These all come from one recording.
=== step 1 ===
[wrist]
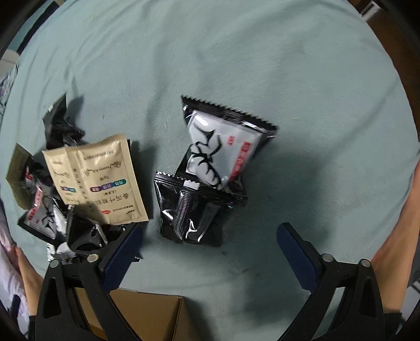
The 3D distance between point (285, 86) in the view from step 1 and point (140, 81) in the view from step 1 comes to 0.106 metres.
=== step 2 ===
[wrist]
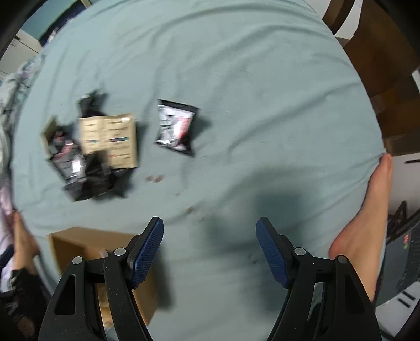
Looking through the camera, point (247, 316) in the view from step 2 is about 0.151 metres away.
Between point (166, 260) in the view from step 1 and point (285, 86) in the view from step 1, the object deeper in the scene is point (166, 260) in the view from step 1.
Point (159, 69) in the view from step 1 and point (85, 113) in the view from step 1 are 0.081 metres apart.
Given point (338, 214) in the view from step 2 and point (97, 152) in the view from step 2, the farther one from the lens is point (97, 152) in the view from step 2.
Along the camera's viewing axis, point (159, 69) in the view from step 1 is 0.102 metres out.
